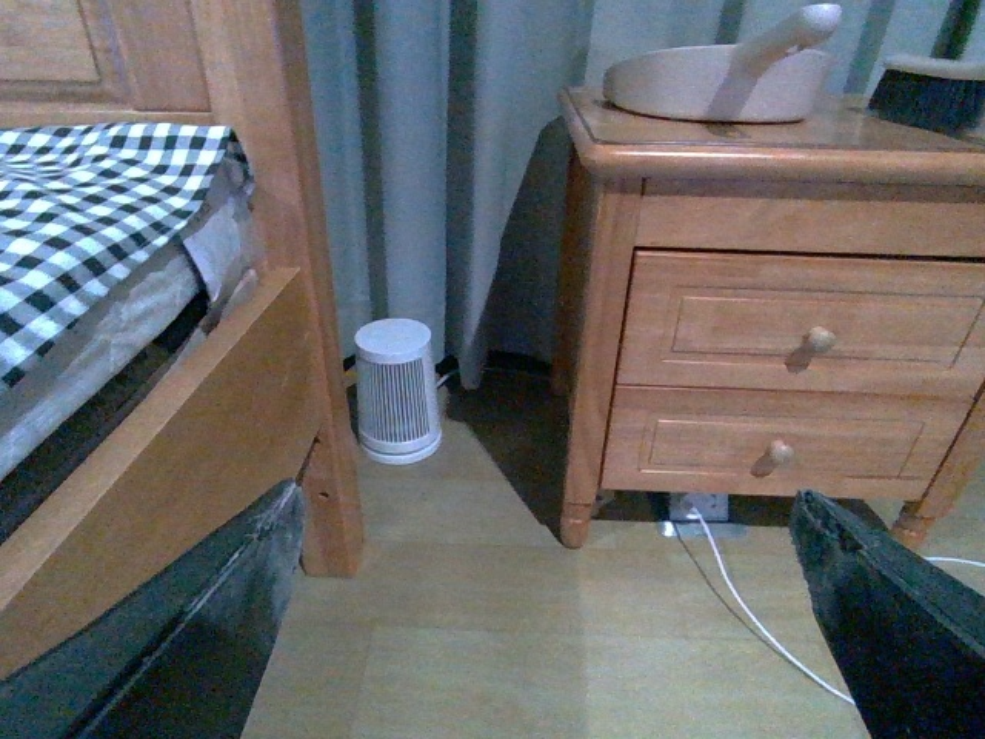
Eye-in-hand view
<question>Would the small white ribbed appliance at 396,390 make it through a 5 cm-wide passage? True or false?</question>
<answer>False.</answer>
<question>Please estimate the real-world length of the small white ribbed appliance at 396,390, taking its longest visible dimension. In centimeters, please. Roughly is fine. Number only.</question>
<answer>22</answer>
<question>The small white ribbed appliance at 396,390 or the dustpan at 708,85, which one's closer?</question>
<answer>dustpan</answer>
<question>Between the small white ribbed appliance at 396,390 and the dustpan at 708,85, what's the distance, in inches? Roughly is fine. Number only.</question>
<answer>21</answer>
